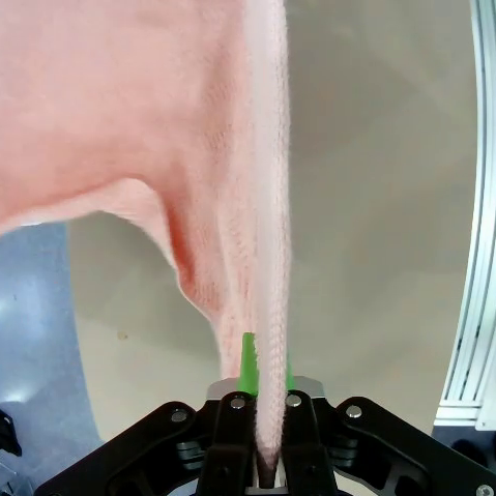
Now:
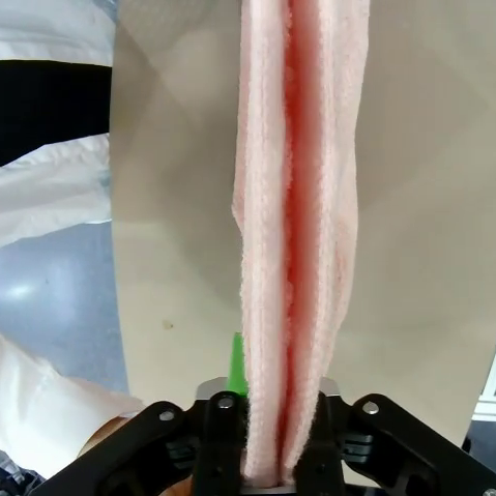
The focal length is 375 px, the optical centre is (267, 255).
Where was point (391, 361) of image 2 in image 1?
[345, 367]
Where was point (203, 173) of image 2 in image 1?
hidden
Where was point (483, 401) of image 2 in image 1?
[445, 406]
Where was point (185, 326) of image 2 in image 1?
[139, 336]
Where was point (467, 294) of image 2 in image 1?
[420, 297]
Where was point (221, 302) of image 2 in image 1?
[172, 312]
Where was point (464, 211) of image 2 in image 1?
[413, 213]
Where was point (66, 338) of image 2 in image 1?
[36, 353]
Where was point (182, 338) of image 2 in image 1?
[137, 348]
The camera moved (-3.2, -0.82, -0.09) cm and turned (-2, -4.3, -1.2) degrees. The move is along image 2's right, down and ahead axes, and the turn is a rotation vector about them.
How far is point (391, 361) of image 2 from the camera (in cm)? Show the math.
Match in image 1: (345, 367)
Lens distortion: too large to triangulate
Depth by eye ~ 48.6 cm
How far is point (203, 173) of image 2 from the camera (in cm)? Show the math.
Match in image 1: hidden, so can't triangulate
Depth by eye ~ 50.4 cm
